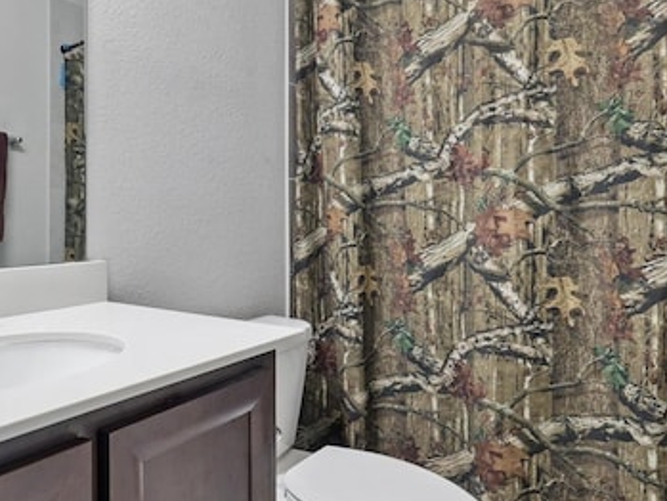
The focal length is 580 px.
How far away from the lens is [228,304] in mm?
1714

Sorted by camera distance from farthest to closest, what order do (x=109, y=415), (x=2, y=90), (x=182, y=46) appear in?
(x=182, y=46) > (x=2, y=90) > (x=109, y=415)

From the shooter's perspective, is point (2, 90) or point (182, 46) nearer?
point (2, 90)

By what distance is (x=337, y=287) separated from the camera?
1866 mm

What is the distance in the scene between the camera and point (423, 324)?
1.81 metres

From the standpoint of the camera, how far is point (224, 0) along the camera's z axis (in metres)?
1.64

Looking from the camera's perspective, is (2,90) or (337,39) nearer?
(2,90)

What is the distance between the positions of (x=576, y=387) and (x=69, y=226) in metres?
1.35

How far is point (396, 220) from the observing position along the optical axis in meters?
1.83

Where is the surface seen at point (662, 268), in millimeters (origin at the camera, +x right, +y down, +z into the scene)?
(780, 40, 1528)

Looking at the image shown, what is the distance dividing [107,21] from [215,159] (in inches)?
18.5

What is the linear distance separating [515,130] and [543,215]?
24cm

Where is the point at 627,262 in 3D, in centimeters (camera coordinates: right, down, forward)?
(72, 3, 156)

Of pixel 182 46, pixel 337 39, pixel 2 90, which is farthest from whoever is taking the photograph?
pixel 337 39

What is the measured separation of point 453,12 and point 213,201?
2.87ft

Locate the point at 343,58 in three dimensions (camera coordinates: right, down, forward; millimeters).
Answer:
(24, -601, 1818)

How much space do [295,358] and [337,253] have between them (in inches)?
15.1

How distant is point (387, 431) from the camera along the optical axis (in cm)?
189

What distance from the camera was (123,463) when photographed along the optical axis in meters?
0.72

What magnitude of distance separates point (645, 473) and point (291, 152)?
131 cm

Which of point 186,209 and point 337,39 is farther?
point 337,39

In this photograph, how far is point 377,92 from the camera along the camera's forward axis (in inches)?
72.5

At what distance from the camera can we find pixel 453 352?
1.77 meters
